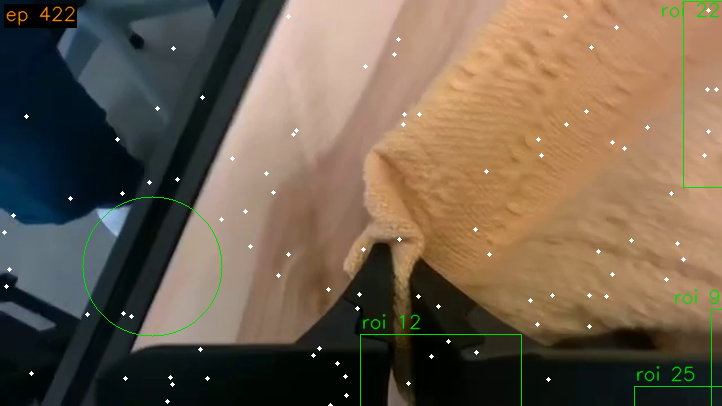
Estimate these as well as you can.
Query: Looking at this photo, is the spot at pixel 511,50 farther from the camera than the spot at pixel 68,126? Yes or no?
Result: no
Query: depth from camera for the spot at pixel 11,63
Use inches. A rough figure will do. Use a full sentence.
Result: The camera is separated from the spot at pixel 11,63 by 17 inches.
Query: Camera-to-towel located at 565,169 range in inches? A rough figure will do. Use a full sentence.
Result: The distance from the camera to the towel located at 565,169 is 4 inches.
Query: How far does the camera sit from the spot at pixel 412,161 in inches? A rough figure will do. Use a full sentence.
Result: The distance between the lens and the spot at pixel 412,161 is 4 inches.
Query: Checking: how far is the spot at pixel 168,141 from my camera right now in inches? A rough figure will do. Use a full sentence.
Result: Relative to the camera, the spot at pixel 168,141 sits at a depth of 5 inches.
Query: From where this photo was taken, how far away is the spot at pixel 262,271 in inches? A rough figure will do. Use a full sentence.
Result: Looking through the camera, the spot at pixel 262,271 is about 4 inches away.
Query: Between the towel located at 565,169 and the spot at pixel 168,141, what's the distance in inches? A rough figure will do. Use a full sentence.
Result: Measured point to point, the towel located at 565,169 and the spot at pixel 168,141 are 5 inches apart.
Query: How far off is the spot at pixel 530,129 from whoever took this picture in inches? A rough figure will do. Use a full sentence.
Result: In camera coordinates, the spot at pixel 530,129 has a depth of 4 inches.
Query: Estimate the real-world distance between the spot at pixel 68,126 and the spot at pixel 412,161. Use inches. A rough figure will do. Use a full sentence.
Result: distance from the spot at pixel 68,126 to the spot at pixel 412,161 is roughly 22 inches
